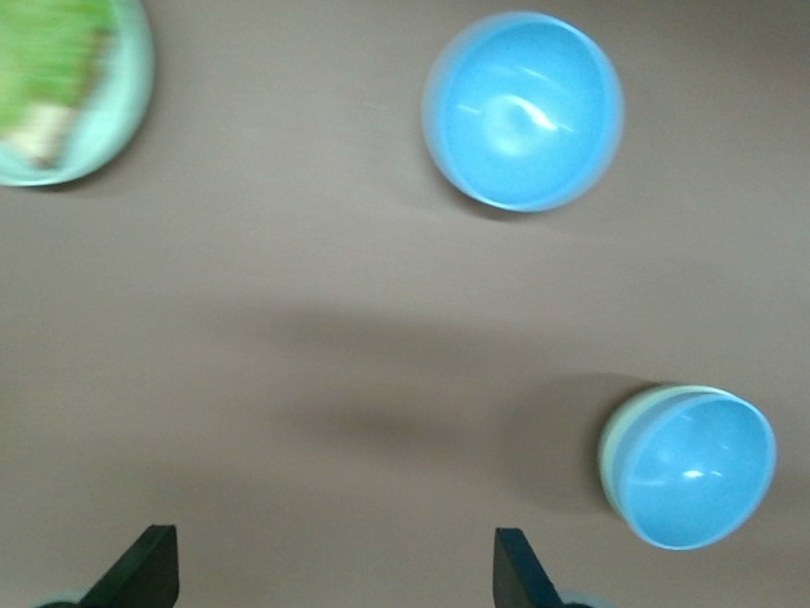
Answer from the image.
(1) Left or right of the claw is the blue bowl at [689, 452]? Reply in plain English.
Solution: That's right.
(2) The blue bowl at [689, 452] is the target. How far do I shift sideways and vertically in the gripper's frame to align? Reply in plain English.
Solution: You'd move 29.2 cm right and 6.7 cm down.
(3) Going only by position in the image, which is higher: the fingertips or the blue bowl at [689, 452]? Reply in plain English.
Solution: The blue bowl at [689, 452] is higher in the image.
